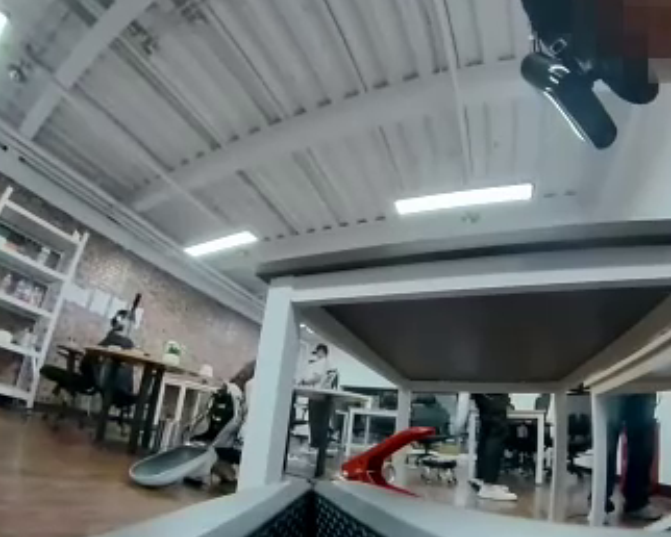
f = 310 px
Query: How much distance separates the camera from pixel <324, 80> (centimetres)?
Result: About 245.9 cm.
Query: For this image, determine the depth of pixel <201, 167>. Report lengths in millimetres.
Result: About 3141 mm.
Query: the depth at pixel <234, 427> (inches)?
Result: About 62.8 in.
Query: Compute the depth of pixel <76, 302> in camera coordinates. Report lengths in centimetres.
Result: About 311.9 cm.
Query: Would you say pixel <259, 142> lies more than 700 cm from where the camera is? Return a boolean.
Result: False
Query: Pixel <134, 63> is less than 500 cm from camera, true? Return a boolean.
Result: True
